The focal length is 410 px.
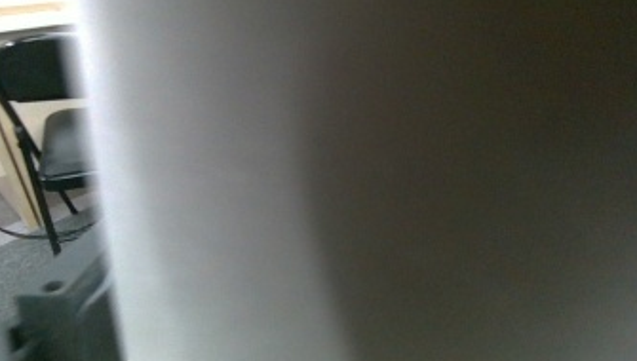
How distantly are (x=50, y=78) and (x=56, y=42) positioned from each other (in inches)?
4.09

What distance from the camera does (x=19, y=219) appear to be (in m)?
1.417

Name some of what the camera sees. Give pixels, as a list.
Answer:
- top cup [388,194]

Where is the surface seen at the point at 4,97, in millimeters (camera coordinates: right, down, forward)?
(-697, -184, 883)

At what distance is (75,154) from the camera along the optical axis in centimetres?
107.0

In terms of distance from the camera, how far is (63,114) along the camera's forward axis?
1231mm

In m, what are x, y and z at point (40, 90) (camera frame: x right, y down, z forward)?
(-0.623, -0.203, 0.897)

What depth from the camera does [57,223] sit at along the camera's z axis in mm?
1362

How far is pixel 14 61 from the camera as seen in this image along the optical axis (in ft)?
2.673

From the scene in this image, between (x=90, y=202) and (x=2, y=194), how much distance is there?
320 millimetres

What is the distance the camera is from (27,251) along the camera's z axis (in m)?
1.304

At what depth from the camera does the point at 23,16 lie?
109.4cm

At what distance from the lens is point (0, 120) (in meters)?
1.174
